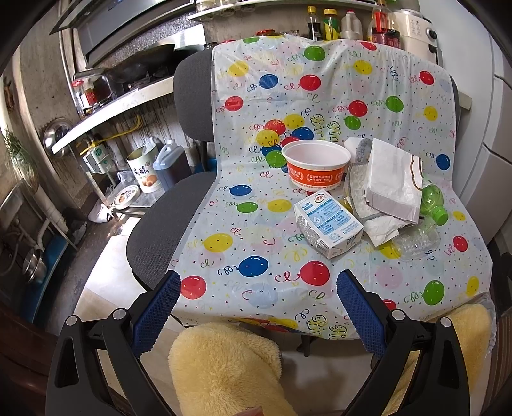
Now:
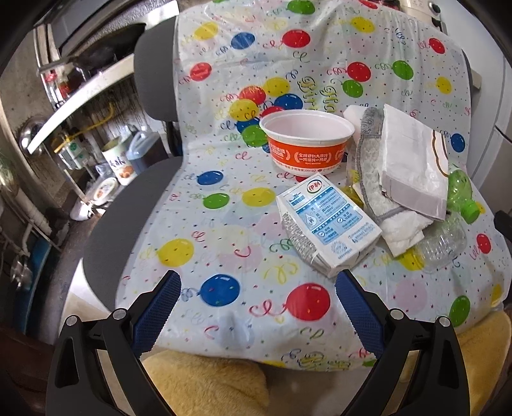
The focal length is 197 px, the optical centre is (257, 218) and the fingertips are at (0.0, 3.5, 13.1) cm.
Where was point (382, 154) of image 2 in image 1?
[368, 176]
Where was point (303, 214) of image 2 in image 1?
[311, 216]
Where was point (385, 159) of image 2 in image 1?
[370, 179]
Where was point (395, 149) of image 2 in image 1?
[378, 172]
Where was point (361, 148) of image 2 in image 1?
[351, 172]
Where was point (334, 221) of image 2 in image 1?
[332, 221]
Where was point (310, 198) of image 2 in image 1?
[316, 206]
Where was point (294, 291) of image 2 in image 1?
[305, 265]
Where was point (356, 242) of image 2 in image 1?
[345, 233]
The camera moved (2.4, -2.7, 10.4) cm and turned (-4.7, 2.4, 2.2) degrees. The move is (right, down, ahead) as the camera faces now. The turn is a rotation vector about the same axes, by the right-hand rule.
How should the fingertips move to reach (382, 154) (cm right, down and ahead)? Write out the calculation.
Same point in image 1: (368, 176)
Lens distortion: too large to triangulate
Estimated depth ≈ 19.5 cm
Right of the camera ≈ 15.2 cm
Down from the camera ≈ -7.7 cm
From the fingertips = (right, down, depth) − fingertips = (15.2, -7.7, 19.5) − (0.0, 3.5, 13.1) = (15.2, -11.2, 6.4) cm
If I closed now, would that point be between the fingertips? no
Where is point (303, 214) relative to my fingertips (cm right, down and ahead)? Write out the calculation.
Same point in image 1: (311, 216)
Lens distortion: small
With the camera's turn undone = (311, 216) rotated by (4.7, -2.4, -2.2) degrees = (302, 198)
Disparity in y = 198 − 214 = -16 px
Pixels from centre = 198 − 218 = -20 px
Depth = (focal length × move down − pixels from centre × move ahead) ÷ disparity = (197 × (-2.7) − (-20) × 10.4) ÷ (-16) = (-531.9 − (-208)) ÷ (-16) = -323.9 ÷ (-16) = 20.2 cm
Right of the camera = (x − centre x) × depth ÷ focal length = (303 − 257) × 20.2 ÷ 197 = 4.7 cm
Down from the camera = (y − centre y) × depth ÷ focal length = (214 − 218) × 20.2 ÷ 197 = -0.4 cm
From the fingertips = (right, down, depth) − fingertips = (4.7, -0.4, 20.2) − (0.0, 3.5, 13.1) = (4.7, -3.9, 7.1) cm
If I closed now, would that point be between the fingertips? no
